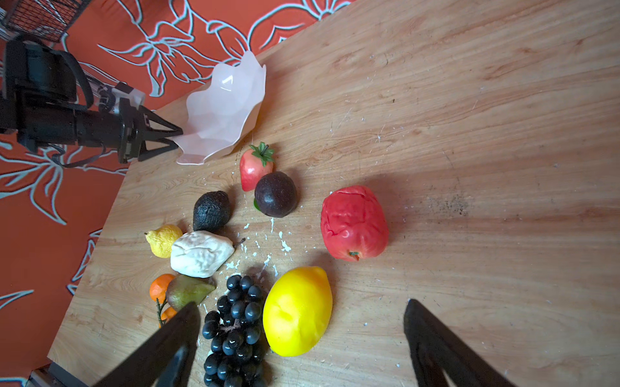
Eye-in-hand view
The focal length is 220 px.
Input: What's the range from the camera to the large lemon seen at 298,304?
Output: Around 21.3 cm
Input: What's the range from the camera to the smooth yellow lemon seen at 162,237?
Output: Around 40.0 cm
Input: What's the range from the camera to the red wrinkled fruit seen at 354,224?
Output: Around 20.4 cm
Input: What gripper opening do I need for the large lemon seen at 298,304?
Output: Around 7.0 cm
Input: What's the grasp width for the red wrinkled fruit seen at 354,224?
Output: Around 6.5 cm
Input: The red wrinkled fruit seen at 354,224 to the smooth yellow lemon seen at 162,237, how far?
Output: Around 36.8 cm
